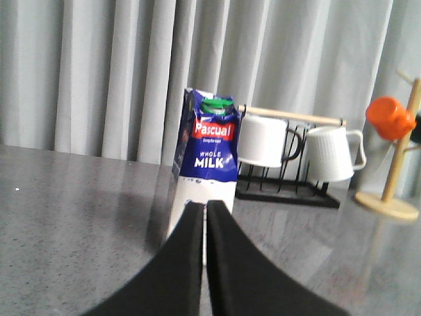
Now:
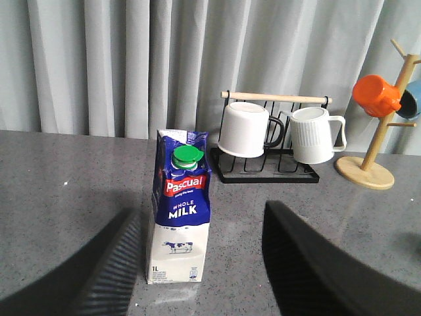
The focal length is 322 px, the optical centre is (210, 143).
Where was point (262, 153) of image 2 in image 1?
[279, 165]
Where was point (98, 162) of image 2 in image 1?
[109, 173]
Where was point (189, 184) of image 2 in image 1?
[217, 131]
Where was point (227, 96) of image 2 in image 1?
[244, 110]
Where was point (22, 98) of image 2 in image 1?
[40, 116]
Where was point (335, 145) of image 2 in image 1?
[354, 164]
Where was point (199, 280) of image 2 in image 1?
hidden
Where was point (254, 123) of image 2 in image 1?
[271, 129]
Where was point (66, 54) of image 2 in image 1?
[90, 75]
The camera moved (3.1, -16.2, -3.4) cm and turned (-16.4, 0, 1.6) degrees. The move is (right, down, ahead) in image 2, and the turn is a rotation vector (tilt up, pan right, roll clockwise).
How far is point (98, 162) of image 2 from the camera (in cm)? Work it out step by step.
In image 1: (109, 173)
Lens distortion: small
Corrected for the turn = (109, 173) rotated by (16.4, 0, -1.6) degrees = (107, 83)
Shift in y = 83 - 162 = -79 px
Pixels from centre = 83 - 143 = -60 px
Depth = (focal length * move down - pixels from centre * move ahead) / shift = (322 * (-16.2) - (-60) * (-3.4)) / (-79) = (-5216.4 - 204) / (-79) = -5420.4 / (-79) = 68.6 cm
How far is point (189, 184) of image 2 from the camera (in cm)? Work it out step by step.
In image 1: (217, 131)
Lens distortion: small
Corrected for the turn = (217, 131) rotated by (16.4, 0, -1.6) degrees = (216, 35)
Shift in y = 35 - 184 = -149 px
Pixels from centre = 35 - 143 = -108 px
Depth = (focal length * move down - pixels from centre * move ahead) / shift = (322 * (-16.2) - (-108) * (-3.4)) / (-149) = (-5216.4 - 367.2) / (-149) = -5583.6 / (-149) = 37.5 cm
